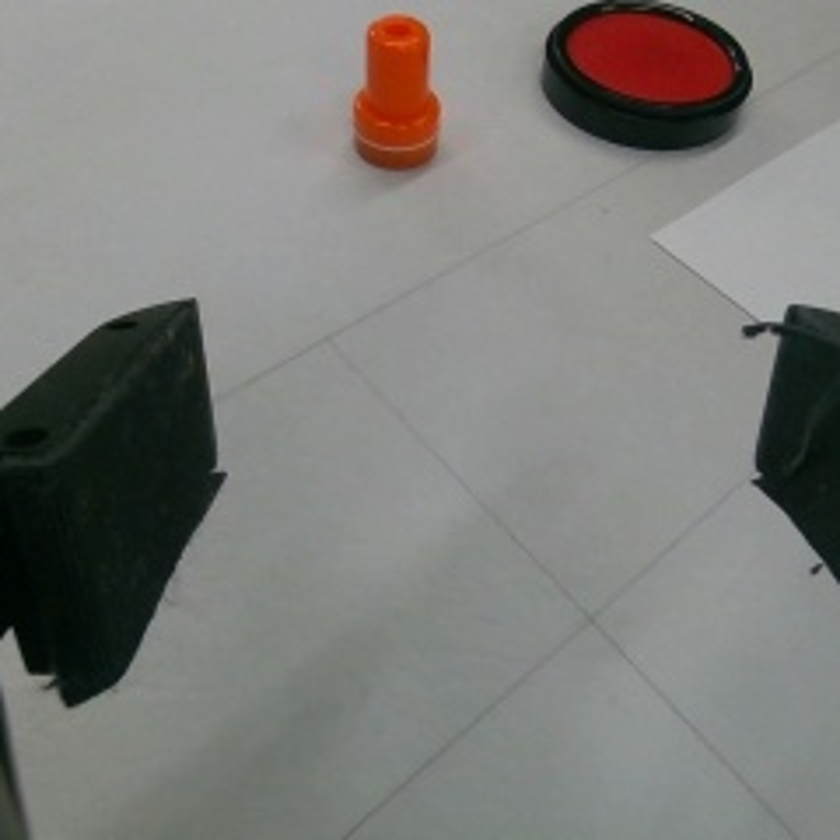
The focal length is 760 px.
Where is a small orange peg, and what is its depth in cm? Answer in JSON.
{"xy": [397, 110], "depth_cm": 21.8}
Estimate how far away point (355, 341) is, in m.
0.19
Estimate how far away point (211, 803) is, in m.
0.13
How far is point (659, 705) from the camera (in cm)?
14.6
